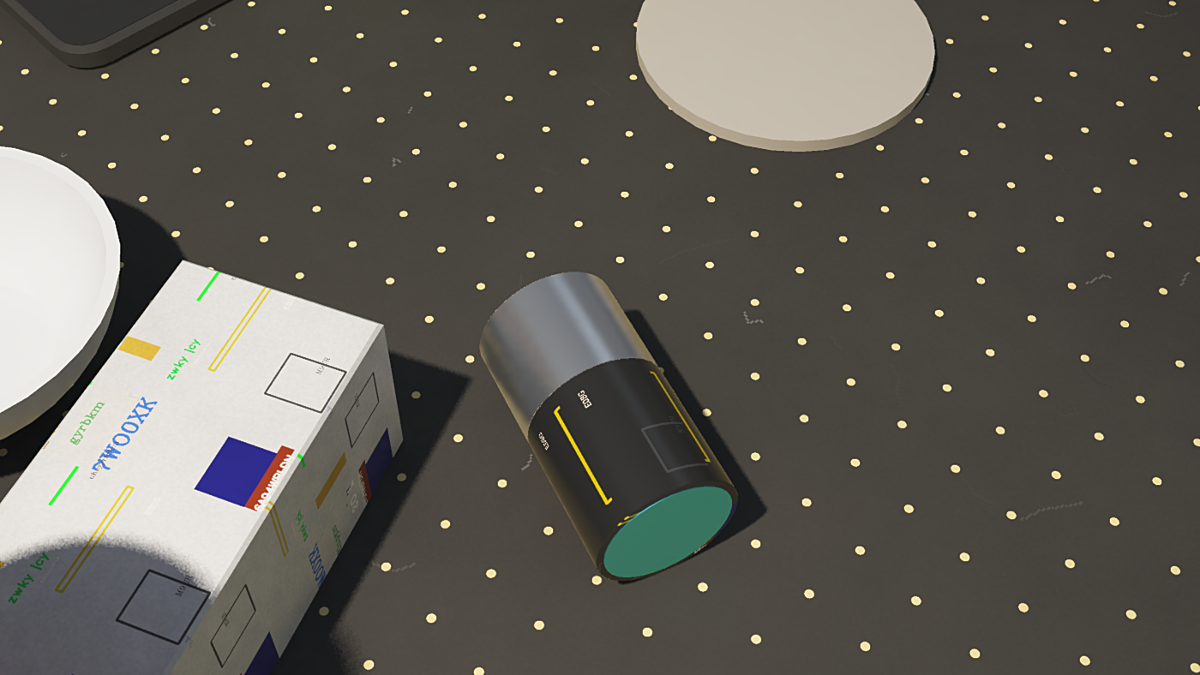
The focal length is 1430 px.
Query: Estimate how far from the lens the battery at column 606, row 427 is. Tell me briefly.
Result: Approximately 11.4 inches.
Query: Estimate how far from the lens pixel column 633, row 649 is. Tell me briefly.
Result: Approximately 11.6 inches.
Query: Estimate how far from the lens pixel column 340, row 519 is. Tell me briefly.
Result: Approximately 11.9 inches.
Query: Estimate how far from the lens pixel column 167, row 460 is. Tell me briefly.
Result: Approximately 10.6 inches.
